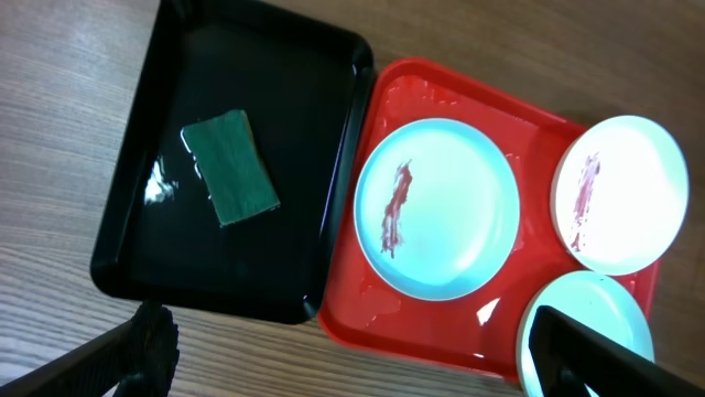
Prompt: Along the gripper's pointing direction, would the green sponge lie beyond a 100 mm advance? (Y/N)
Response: Y.

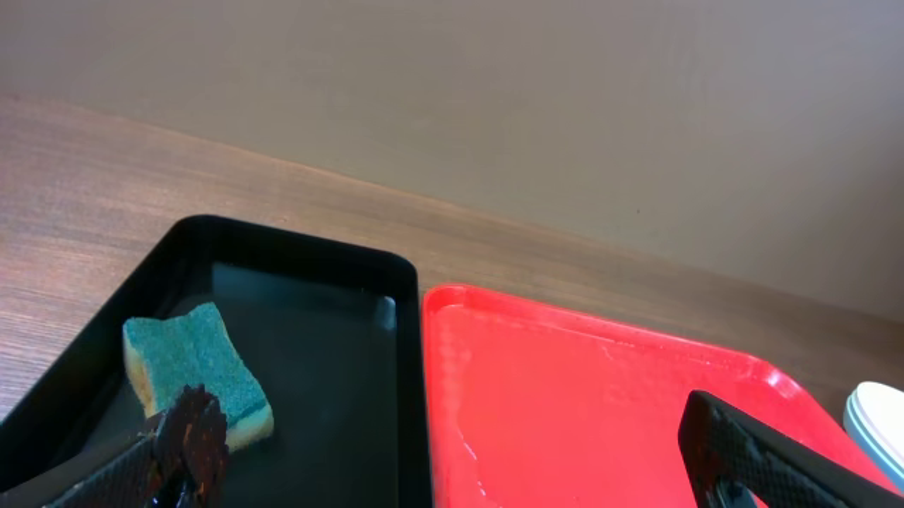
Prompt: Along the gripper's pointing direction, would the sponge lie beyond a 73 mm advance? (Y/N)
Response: Y.

